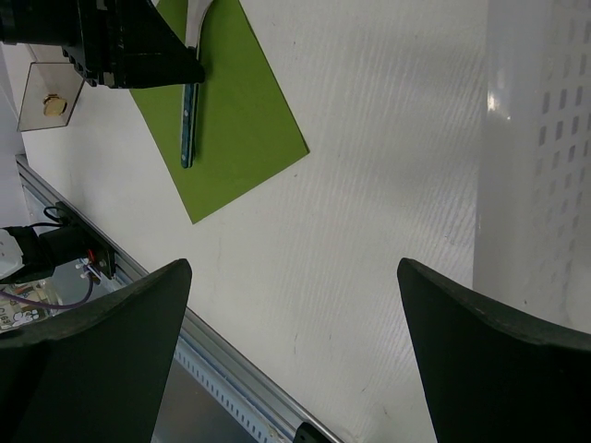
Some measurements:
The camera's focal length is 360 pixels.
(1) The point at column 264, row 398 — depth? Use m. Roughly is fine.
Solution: 0.45 m.
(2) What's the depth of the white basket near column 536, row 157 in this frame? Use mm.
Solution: Depth: 114 mm.
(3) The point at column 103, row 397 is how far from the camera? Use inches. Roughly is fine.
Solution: 3 in from the camera.
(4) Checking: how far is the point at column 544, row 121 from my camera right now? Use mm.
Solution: It's 114 mm away.
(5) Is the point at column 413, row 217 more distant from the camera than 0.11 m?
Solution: Yes.
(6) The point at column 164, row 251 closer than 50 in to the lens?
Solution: Yes.
